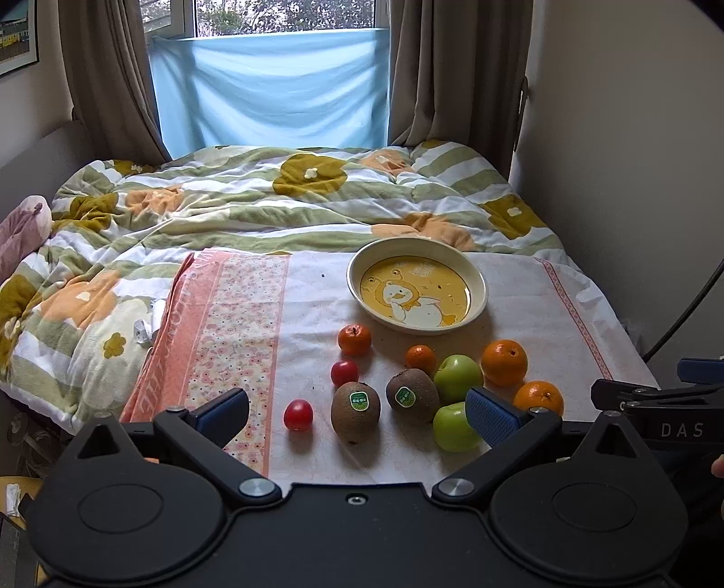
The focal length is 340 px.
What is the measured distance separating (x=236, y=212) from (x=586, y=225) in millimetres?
1199

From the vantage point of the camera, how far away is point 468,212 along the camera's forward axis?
959 millimetres

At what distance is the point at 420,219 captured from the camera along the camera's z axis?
38.10 inches

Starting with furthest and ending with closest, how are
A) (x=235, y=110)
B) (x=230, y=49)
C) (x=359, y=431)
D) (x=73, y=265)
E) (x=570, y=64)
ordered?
(x=235, y=110), (x=230, y=49), (x=570, y=64), (x=73, y=265), (x=359, y=431)

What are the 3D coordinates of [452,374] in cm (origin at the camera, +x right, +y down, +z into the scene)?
(10.2, 6.5, 34.6)

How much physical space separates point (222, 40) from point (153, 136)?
0.581 m

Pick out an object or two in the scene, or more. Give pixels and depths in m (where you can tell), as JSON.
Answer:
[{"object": "white cloth", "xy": [521, 290], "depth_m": 0.511}, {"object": "black cable", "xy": [693, 303]}, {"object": "pink patterned towel strip", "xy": [226, 326], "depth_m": 0.439}, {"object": "floral quilt", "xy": [272, 199], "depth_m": 1.029}, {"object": "wall", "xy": [634, 158]}]

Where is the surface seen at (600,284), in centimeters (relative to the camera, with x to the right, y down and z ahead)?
(84.8, -10.1, 94.5)

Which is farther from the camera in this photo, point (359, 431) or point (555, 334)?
point (555, 334)

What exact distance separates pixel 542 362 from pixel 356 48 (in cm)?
155.0

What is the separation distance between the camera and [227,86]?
127.4 centimetres

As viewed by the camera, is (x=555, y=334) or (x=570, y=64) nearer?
(x=555, y=334)

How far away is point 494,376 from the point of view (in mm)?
368

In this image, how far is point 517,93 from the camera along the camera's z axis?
1165mm

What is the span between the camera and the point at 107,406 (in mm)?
558

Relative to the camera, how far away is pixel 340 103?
1413 millimetres

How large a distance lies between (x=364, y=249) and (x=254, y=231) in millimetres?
549

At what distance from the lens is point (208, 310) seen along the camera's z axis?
0.458 m
